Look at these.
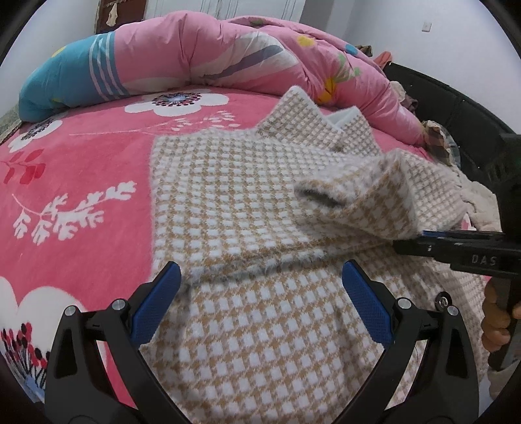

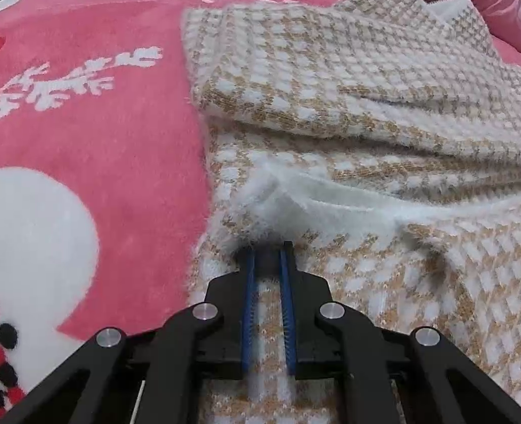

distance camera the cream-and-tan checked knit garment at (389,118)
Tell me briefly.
About 143 mm from the camera.
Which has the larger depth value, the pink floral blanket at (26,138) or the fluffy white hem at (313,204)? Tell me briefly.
The pink floral blanket lies farther out.
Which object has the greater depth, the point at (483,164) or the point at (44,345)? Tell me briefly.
My answer is the point at (483,164).
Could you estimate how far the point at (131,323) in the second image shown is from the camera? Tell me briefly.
Estimated at 102 mm.
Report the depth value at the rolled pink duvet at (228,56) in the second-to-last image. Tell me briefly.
Approximately 429 mm.
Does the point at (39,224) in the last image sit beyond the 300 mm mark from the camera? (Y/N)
N
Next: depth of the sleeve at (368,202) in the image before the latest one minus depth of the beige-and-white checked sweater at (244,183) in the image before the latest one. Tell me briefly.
Close to -67 mm.
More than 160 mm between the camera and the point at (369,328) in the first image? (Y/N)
N
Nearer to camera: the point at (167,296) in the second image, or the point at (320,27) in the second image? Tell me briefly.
the point at (167,296) in the second image
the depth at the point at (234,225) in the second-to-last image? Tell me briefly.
It's 155 mm away.
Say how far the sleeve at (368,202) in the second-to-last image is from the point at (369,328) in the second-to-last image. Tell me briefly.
It's about 87 mm.
